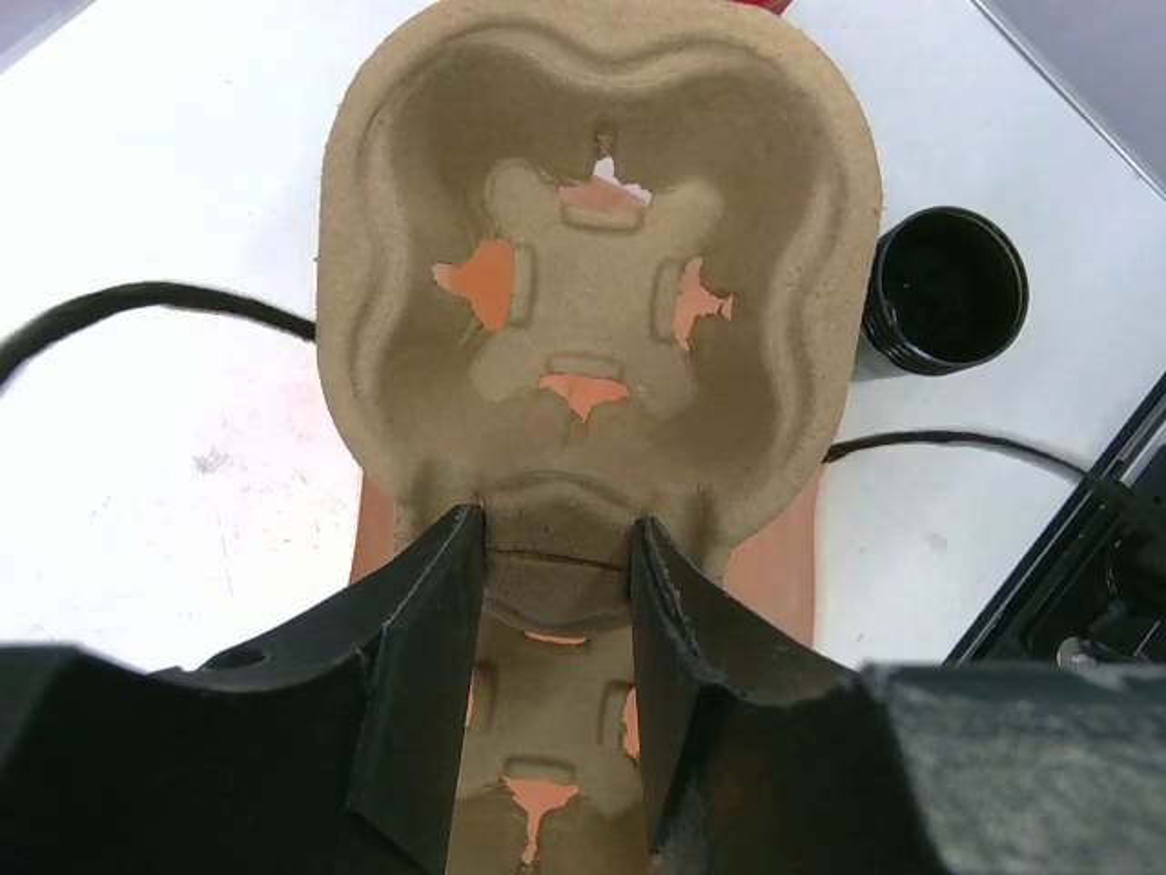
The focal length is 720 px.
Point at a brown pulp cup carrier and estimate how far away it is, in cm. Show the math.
Location: (492, 104)
Endpoints: (343, 437), (831, 437)
Size in the image = 831 − 343 = 488 px
Physical size ≈ 9.7 cm
Depth = focal length × physical size ÷ size in the image = 720 × 9.7 ÷ 488 = 14.3 cm
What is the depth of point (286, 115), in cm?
45.7
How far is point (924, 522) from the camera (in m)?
0.494
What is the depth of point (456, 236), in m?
0.155
